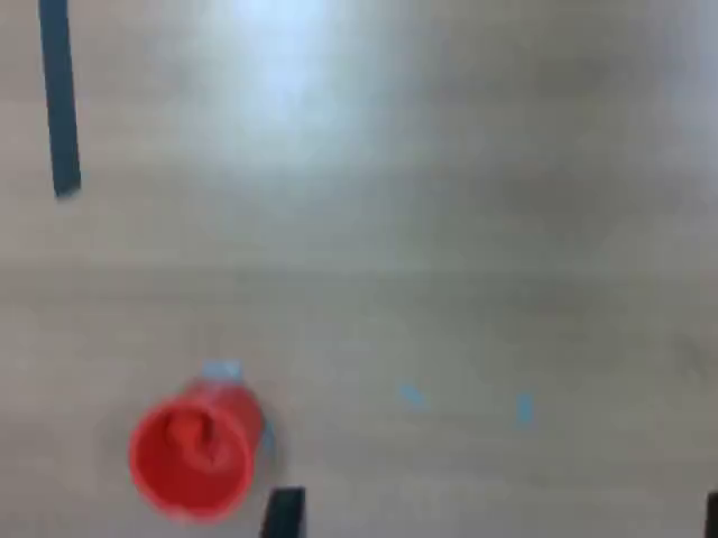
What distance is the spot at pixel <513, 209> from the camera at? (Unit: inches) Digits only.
21.1

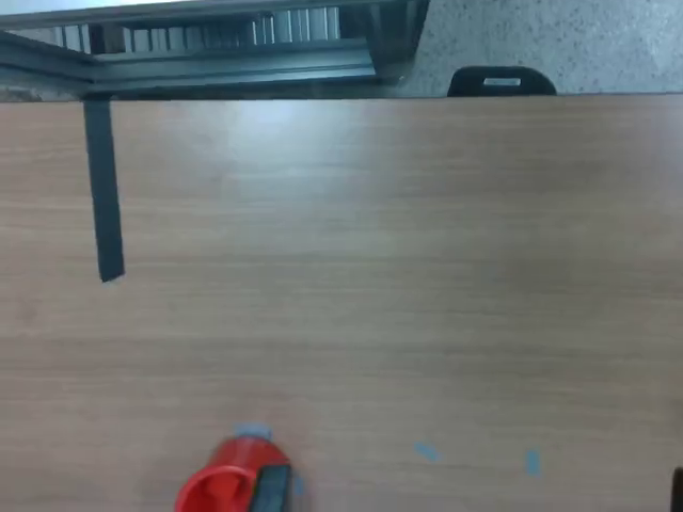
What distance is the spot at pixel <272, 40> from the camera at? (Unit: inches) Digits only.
42.8

